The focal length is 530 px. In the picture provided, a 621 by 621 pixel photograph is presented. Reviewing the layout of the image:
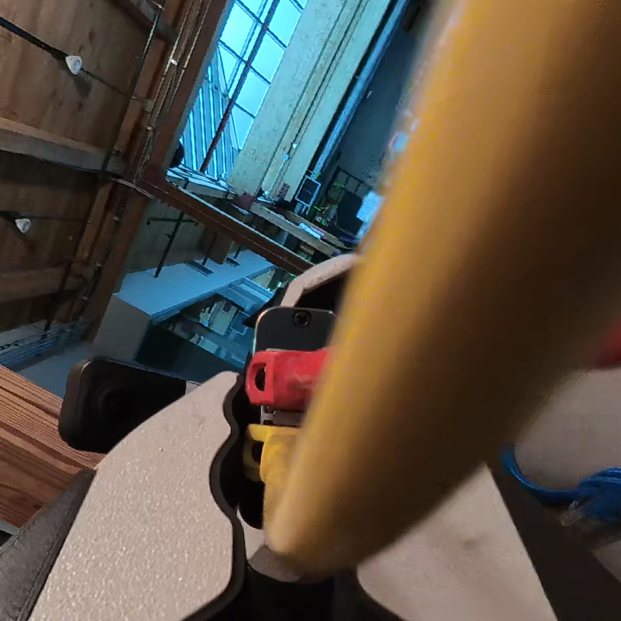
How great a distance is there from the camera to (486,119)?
33 mm

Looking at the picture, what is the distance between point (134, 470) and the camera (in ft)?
0.290

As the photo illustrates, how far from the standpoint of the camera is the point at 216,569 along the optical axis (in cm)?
6.9

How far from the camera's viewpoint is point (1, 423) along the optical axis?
81.6 centimetres

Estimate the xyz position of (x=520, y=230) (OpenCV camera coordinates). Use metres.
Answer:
(0.012, -0.004, 0.032)

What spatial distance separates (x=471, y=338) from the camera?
0.110 feet

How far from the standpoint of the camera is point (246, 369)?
0.392 feet

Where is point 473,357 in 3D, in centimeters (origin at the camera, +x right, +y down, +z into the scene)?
(1.0, 0.3, 3.4)

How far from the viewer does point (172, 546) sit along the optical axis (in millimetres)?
72

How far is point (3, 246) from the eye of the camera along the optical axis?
455.8cm

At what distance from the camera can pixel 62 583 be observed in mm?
65
